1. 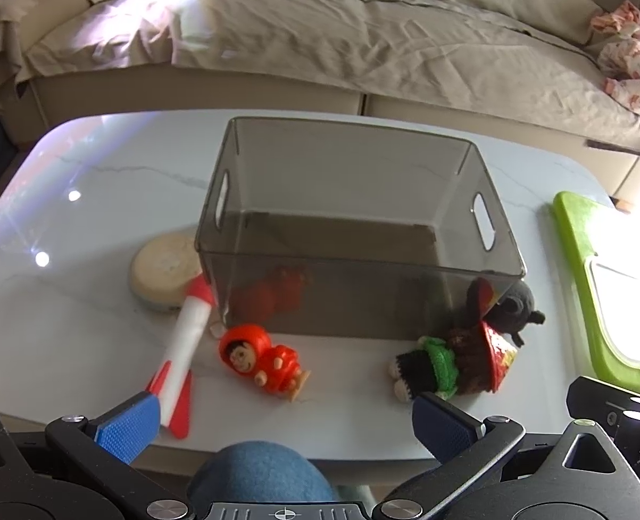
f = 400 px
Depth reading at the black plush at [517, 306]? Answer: Roughly 15.5 inches.
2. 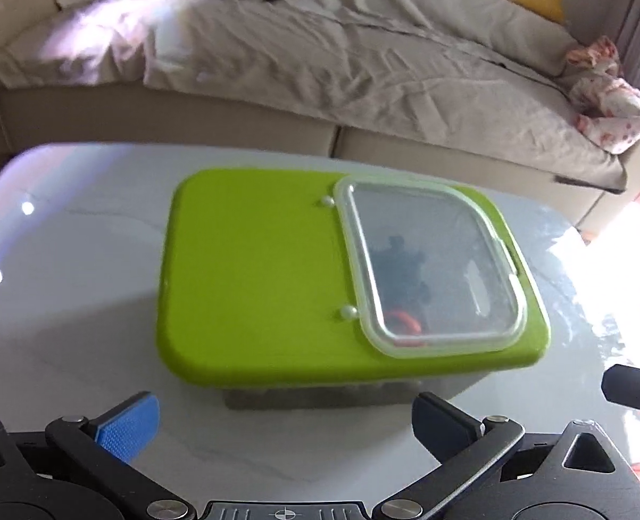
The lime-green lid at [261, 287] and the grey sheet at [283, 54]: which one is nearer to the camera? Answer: The lime-green lid.
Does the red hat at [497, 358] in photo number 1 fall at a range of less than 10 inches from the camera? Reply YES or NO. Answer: NO.
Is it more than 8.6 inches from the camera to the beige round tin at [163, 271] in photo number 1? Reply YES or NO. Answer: YES.
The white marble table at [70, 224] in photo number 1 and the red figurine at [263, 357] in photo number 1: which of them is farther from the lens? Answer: The white marble table.
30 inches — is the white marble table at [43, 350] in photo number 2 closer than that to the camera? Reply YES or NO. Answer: YES.
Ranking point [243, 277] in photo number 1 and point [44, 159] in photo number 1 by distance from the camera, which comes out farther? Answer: Point [44, 159] in photo number 1.
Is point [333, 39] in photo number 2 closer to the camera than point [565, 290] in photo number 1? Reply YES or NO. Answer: NO.
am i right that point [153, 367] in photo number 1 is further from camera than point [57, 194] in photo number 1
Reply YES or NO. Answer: NO.
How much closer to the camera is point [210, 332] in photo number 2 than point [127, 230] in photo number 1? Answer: 8.4 inches.
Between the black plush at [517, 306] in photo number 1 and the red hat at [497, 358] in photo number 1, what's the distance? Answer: Roughly 2.7 inches.
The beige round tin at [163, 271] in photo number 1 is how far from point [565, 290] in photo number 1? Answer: Roughly 21.5 inches.
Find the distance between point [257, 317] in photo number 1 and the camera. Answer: Roughly 15.8 inches.
